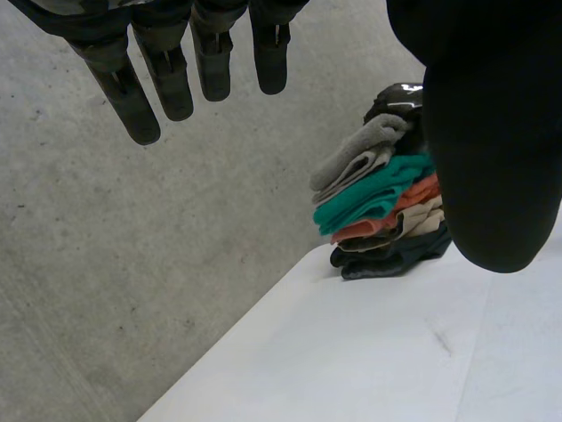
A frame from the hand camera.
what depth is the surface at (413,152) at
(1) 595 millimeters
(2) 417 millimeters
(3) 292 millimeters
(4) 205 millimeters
(1)
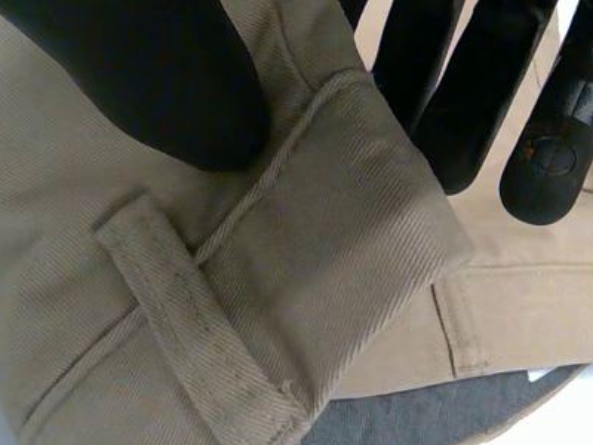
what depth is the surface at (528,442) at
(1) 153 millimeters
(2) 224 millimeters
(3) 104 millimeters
(2)
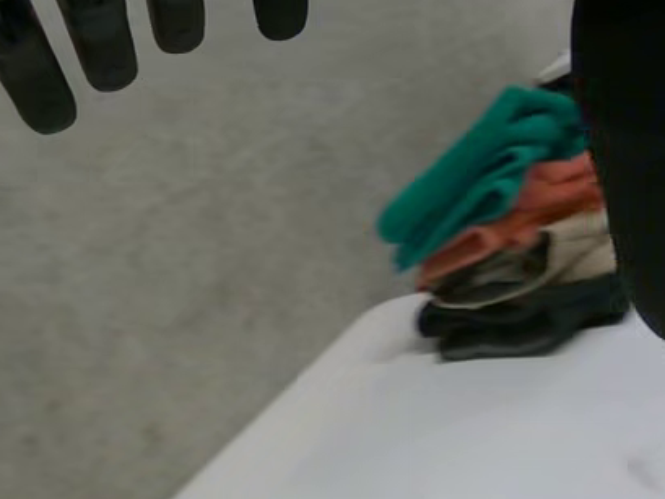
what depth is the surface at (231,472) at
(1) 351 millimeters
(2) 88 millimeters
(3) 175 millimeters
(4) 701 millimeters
(4)
